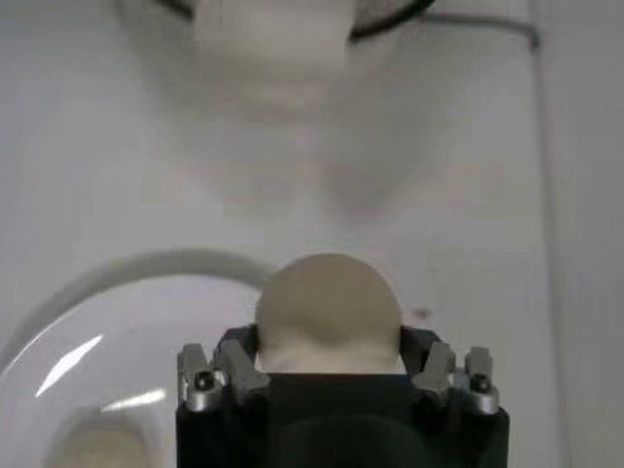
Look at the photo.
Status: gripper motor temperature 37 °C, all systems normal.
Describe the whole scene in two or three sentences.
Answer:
A black gripper at the bottom holds a rounded, beige object above a white surface. To the left is a white plate with another pale, rounded thing on it. At the top there is a blurry white object with something dark and cable-like beside it.
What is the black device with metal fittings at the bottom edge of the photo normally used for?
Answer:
Gripping and holding objects
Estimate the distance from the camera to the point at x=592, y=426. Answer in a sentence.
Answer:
The point at x=592, y=426 sits about 38.5 centimeters away.
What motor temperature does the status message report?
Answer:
37 °C
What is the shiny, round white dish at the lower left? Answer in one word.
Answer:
Plate
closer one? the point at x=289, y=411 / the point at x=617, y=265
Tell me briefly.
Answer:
Going with the point at x=289, y=411.
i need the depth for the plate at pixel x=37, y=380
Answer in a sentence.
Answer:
Its depth is about 32.6 centimeters.
